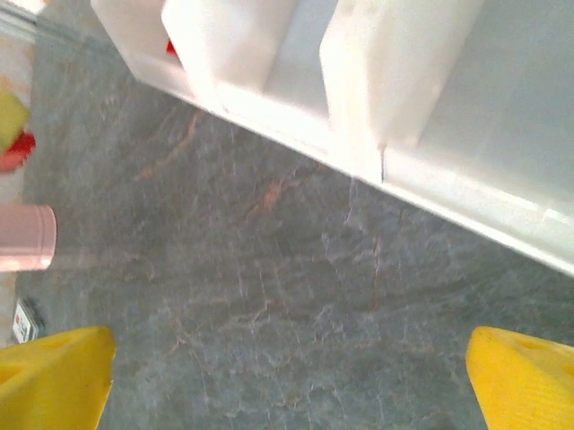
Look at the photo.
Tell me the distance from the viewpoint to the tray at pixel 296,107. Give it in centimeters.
17.7 cm
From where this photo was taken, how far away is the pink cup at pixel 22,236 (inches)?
17.4 in
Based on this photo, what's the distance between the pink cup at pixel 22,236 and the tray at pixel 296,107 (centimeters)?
44.1 cm
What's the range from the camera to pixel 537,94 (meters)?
0.150 m
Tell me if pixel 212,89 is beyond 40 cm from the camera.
no
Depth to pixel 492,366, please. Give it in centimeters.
8.3 cm
